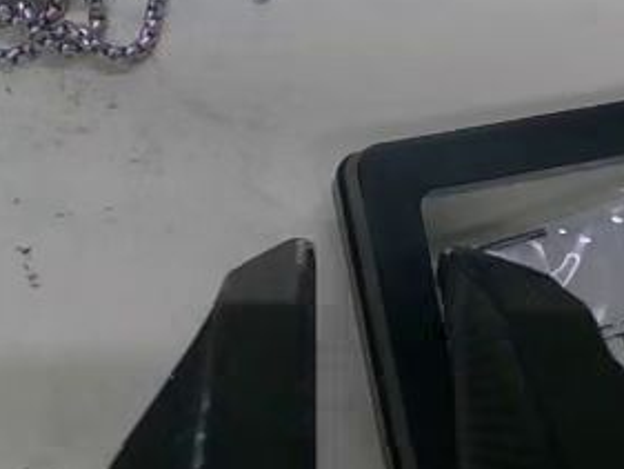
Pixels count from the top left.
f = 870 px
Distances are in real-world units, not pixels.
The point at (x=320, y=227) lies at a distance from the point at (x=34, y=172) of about 1.5 inches.
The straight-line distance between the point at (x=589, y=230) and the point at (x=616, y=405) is 1.9 inches.
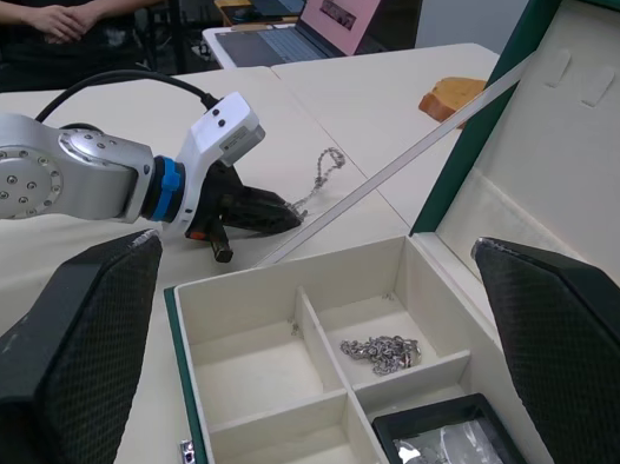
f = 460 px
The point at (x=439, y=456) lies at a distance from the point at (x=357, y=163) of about 12.2 inches.
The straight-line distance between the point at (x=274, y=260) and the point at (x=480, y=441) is 6.0 inches.
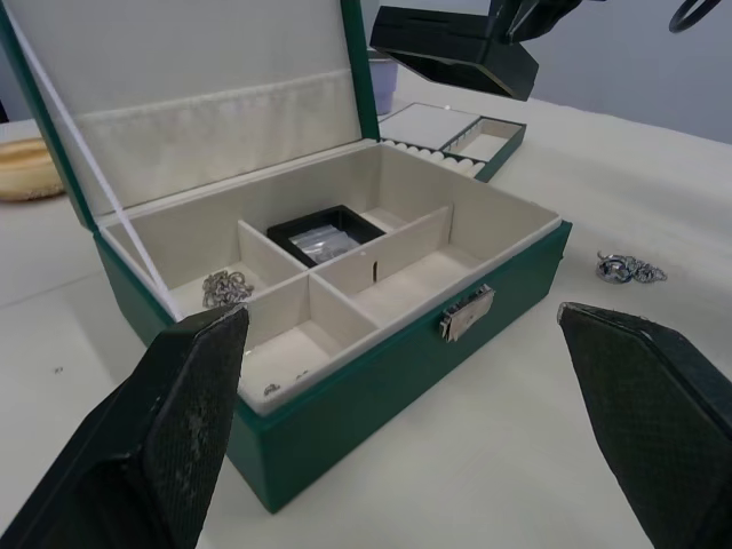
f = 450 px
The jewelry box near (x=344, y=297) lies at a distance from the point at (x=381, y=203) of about 6.5 inches.
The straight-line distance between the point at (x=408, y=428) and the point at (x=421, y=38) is 7.4 inches.
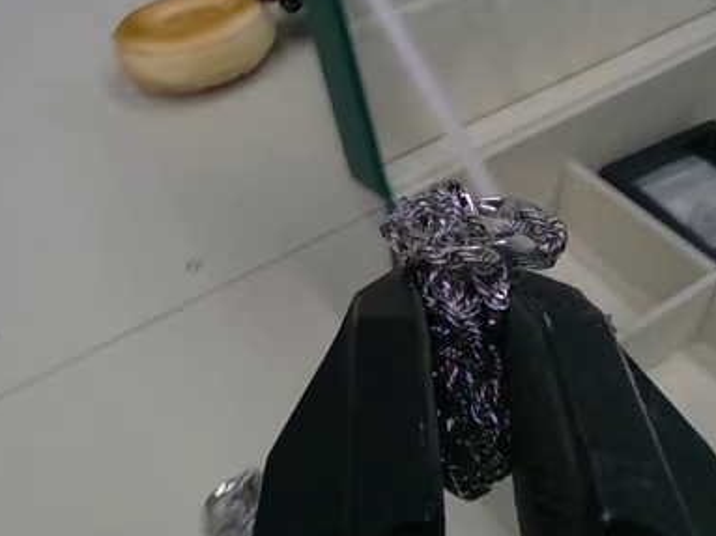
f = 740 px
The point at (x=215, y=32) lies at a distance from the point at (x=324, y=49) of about 7.4 inches.
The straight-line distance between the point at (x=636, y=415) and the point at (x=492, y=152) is 8.6 inches.
